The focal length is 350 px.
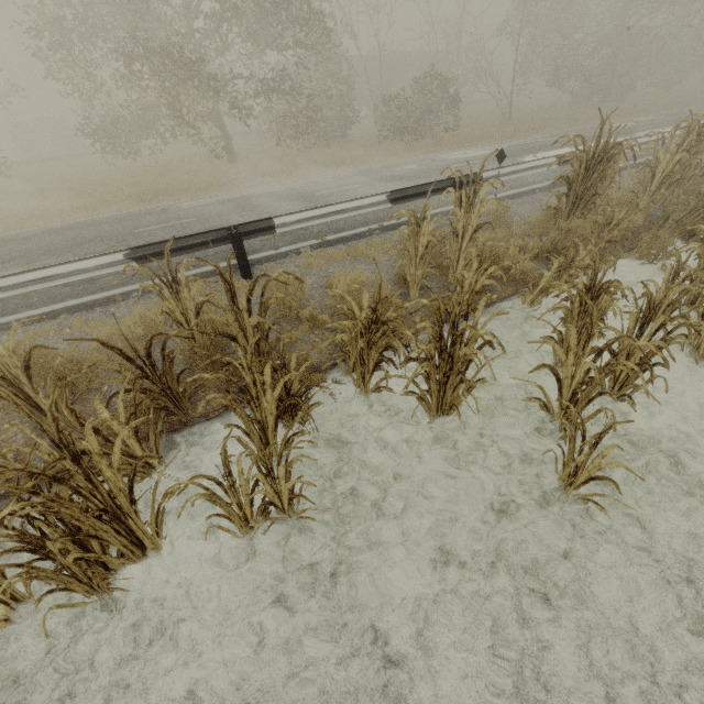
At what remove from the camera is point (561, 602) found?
8.79 feet

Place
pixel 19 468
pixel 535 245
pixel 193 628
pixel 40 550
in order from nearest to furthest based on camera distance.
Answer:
pixel 19 468
pixel 40 550
pixel 193 628
pixel 535 245

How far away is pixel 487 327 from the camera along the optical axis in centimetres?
536

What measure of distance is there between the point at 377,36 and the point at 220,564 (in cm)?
2528

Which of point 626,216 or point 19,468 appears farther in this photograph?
point 626,216

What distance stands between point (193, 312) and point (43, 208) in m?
14.8

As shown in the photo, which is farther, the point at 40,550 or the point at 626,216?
the point at 626,216

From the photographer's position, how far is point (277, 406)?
343 centimetres

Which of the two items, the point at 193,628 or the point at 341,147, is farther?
the point at 341,147

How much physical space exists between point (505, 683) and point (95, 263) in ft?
23.3

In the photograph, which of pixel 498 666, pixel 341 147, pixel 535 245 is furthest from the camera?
pixel 341 147

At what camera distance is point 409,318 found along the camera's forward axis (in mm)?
5246

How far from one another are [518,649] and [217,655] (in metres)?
2.16

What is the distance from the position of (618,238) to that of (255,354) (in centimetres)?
656

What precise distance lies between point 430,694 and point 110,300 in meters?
6.94

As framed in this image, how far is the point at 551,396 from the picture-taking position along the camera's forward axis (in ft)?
14.4

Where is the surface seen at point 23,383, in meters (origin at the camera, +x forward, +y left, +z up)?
(3.27, 3.05, -0.29)

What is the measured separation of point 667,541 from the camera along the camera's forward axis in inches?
117

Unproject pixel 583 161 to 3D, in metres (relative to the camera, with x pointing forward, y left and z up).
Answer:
(5.77, -3.80, 3.13)

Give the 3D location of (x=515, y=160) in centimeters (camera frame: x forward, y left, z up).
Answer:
(1238, -575, 675)

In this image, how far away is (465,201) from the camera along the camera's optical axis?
499 cm

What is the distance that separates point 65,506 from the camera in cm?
227

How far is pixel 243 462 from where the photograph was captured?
3.88 meters
